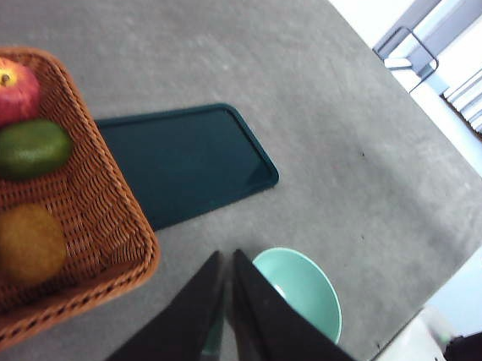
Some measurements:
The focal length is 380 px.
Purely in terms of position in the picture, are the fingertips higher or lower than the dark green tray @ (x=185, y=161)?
In the picture, the fingertips appear lower than the dark green tray @ (x=185, y=161).
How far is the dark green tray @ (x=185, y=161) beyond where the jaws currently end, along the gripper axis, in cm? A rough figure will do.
Looking down the gripper's axis, the fingertips are behind the dark green tray @ (x=185, y=161) by 38 centimetres.
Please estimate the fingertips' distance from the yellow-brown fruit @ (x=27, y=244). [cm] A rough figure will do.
Measured from the fingertips, the yellow-brown fruit @ (x=27, y=244) is 26 centimetres away.
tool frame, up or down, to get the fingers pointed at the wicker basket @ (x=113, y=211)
In the end effector's frame, the vertical direction toward the wicker basket @ (x=113, y=211) is down.
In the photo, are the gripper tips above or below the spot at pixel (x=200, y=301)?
The gripper tips appear above the spot at pixel (x=200, y=301) in the photo.
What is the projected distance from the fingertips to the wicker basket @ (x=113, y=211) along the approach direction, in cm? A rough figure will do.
The remaining forward travel before the fingers are even with the wicker basket @ (x=113, y=211) is 24 centimetres.
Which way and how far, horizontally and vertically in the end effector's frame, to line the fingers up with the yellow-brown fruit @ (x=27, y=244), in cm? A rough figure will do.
The in-plane displacement from the gripper axis to the yellow-brown fruit @ (x=27, y=244) amounts to 17 centimetres left and 10 centimetres down.
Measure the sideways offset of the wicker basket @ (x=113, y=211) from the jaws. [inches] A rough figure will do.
Taken left-right from the claw, the wicker basket @ (x=113, y=211) is located 5 inches left.
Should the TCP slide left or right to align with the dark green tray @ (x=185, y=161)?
The dark green tray @ (x=185, y=161) is positioned to the gripper's left.
